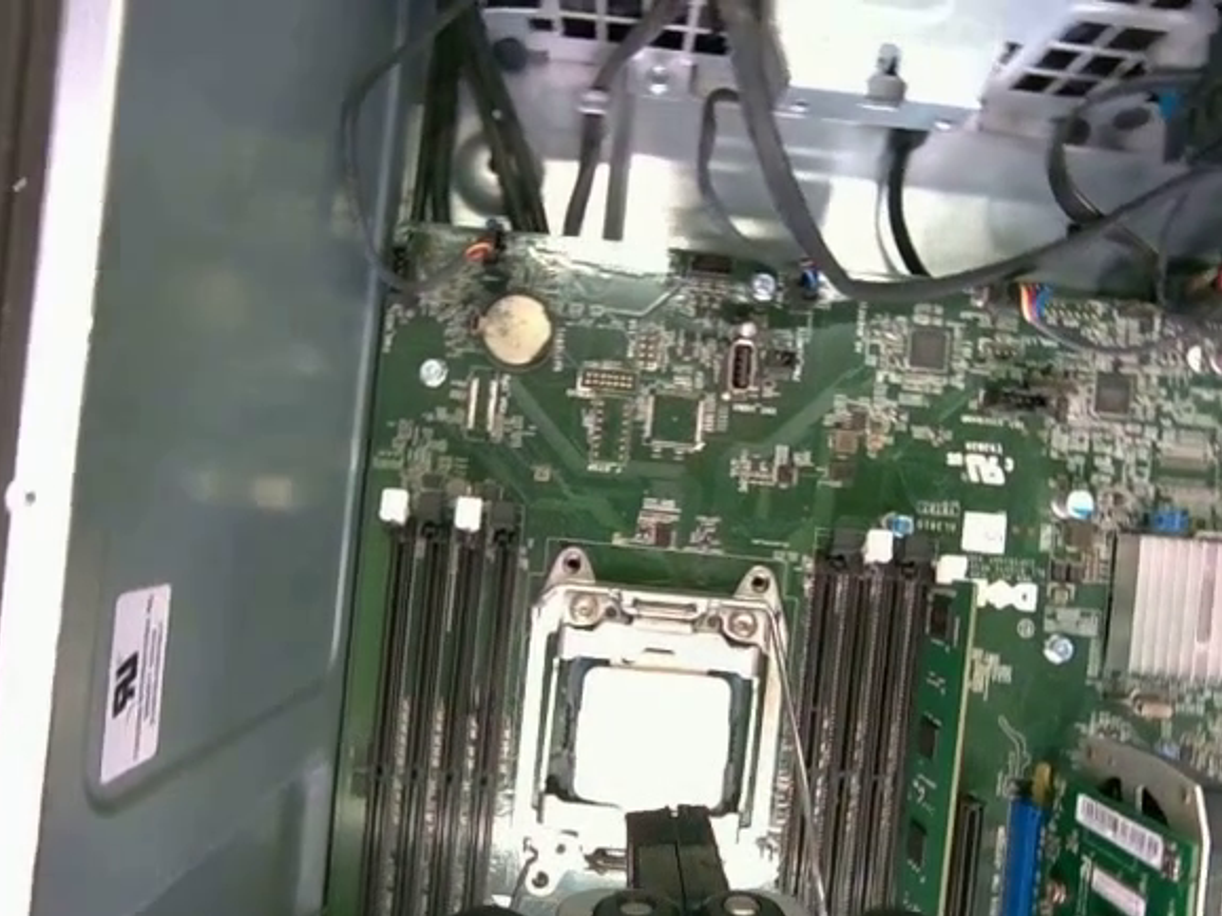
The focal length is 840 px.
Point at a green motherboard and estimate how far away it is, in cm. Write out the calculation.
Pixel: (919, 480)
Opposite edges: (813, 902), (821, 294)
Size in the image = √((821 - 813)² + (902 - 294)²) = 608 px
Physical size ≈ 18.1 cm
Distance = focal length × physical size / size in the image = 840 × 18.1 / 608 = 25.0 cm
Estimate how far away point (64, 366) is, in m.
0.10
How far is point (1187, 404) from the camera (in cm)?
25.3
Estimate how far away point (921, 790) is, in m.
0.23
